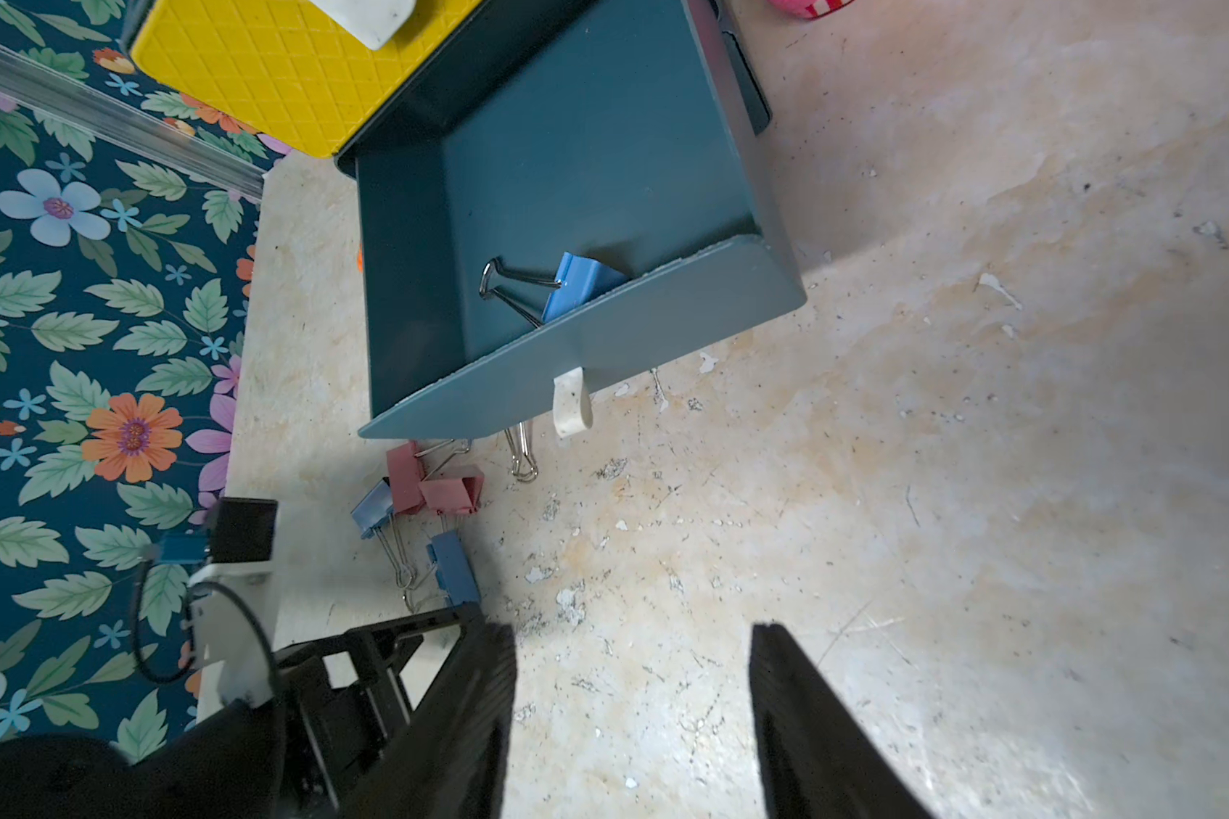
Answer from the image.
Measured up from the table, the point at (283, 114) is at 179 millimeters.
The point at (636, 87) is 91 millimeters above the table.
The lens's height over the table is 251 millimeters.
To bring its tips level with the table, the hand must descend 164 millimeters.
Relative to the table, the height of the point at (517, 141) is 95 millimeters.
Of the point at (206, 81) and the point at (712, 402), the point at (712, 402) is lower.
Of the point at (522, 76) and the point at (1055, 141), the point at (522, 76) is higher.
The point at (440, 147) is 100 millimeters above the table.
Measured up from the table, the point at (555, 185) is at 92 millimeters.
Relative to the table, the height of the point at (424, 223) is 111 millimeters.
